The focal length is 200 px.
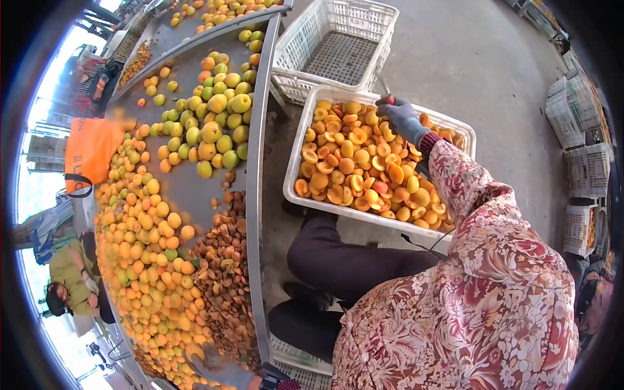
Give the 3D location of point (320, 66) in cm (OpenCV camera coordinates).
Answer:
(0.5, -64.1, 74.6)

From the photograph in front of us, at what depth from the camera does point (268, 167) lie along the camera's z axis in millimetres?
788

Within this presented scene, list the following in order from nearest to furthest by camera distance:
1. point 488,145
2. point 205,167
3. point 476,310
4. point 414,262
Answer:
point 476,310 < point 414,262 < point 205,167 < point 488,145

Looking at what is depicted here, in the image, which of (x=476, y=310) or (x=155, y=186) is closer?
(x=476, y=310)

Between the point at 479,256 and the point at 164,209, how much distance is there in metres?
0.655

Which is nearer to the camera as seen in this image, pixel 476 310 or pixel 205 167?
pixel 476 310

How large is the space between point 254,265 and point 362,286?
214 millimetres

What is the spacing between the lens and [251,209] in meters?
0.356

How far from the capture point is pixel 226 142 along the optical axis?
0.386 m

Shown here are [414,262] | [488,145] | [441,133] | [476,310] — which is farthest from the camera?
[488,145]

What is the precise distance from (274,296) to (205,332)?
42.6cm

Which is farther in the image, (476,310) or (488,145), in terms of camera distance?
(488,145)

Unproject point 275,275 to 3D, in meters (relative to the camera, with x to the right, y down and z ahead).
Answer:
(-0.188, 0.289, 0.806)

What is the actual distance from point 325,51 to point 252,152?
29.77 inches

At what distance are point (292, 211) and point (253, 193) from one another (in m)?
0.401

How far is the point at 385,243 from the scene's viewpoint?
73.3 centimetres

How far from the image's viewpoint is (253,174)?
35.3 centimetres

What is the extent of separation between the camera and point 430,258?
352 millimetres

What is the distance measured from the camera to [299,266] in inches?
15.31

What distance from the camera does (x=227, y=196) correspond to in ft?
1.315

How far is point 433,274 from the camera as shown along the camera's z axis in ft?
0.623

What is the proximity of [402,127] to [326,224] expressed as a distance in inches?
11.14

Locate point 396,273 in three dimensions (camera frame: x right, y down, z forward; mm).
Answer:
(148, 127, 351)
